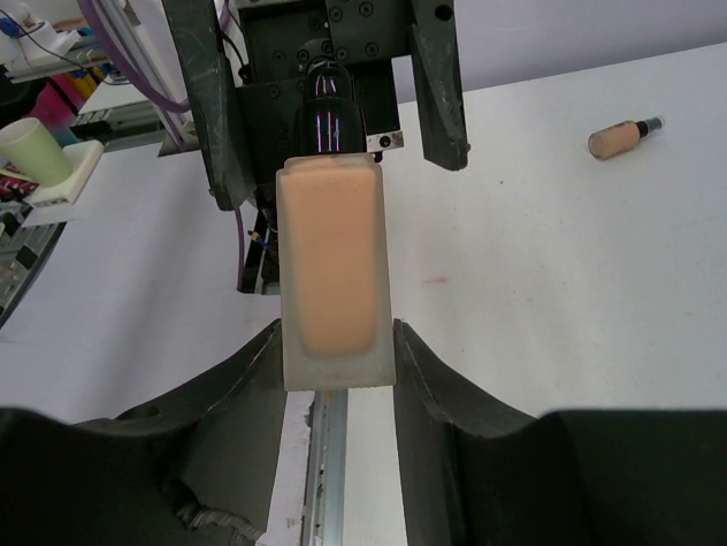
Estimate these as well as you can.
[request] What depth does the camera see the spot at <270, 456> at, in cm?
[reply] 10.9 cm.
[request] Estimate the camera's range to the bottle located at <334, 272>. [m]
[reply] 0.132 m.
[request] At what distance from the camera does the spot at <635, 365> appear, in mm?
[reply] 427 mm.
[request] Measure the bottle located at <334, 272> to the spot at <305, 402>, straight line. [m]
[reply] 0.373 m.
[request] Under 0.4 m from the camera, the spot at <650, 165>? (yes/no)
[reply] No.
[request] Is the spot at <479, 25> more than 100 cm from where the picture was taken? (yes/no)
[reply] No.
